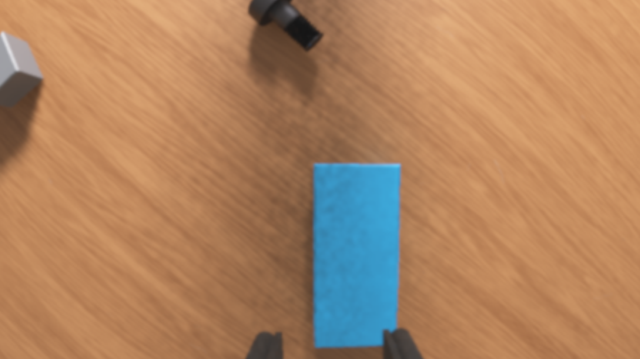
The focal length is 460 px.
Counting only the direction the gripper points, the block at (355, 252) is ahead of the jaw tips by 11.6 centimetres.
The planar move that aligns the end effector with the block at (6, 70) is 21.0 centimetres to the left and 12.5 centimetres up.
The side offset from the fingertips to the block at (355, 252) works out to 1.4 centimetres to the right.
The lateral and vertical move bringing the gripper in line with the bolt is 2.9 centimetres to the left and 15.3 centimetres up.
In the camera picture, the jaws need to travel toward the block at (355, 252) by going up.
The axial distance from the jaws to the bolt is 12.2 centimetres.
